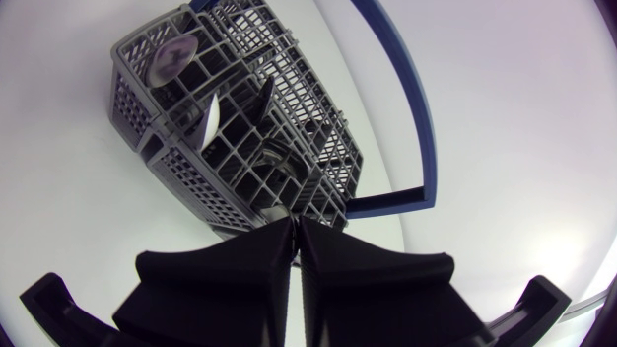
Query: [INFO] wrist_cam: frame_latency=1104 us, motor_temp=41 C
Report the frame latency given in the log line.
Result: 1104 us
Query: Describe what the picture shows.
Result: A dark gripper at the bottom of the view points toward a gray cutlery basket with a blue handle, holding a few utensils, on a white surface.
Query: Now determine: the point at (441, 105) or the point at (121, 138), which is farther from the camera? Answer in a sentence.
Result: Between the point at (121, 138) and the point at (441, 105), the one that lies farther from the camera is the point at (441, 105).
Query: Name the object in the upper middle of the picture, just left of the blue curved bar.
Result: a gray plastic cutlery basket
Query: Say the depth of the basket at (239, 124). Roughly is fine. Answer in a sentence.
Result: The distance from the camera to the basket at (239, 124) is 134 millimetres.
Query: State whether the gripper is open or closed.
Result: closed
